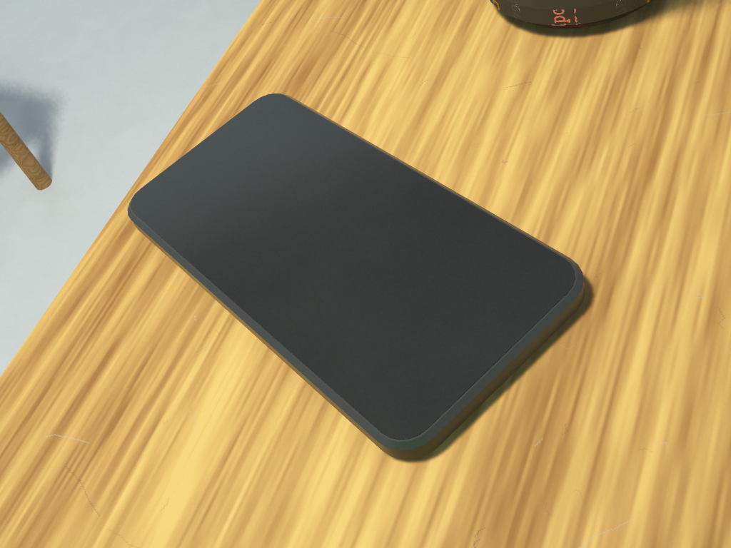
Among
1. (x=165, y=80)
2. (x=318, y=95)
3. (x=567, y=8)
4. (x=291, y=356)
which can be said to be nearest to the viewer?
(x=291, y=356)

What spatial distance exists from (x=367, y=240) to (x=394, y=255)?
0.036 ft

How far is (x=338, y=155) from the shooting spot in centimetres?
28.4

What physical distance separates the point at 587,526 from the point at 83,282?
18.0cm

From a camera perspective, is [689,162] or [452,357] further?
[689,162]

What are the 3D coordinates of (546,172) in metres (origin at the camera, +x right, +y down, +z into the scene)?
(0.055, -0.031, 0.266)

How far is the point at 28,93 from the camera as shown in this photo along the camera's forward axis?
1592 mm

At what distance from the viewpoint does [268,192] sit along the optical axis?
0.925 feet

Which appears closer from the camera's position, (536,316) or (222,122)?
(536,316)

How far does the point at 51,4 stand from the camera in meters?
1.788

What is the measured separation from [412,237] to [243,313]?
53mm

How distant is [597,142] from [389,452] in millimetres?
118

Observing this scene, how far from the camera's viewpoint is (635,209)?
248mm

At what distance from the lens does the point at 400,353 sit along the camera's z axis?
0.228m

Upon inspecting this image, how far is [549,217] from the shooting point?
0.254 meters

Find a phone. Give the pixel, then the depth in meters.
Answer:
(358, 270), 0.250 meters

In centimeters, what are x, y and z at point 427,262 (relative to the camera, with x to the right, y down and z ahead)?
(1.7, -0.3, 24.5)

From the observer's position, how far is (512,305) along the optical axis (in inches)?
8.98
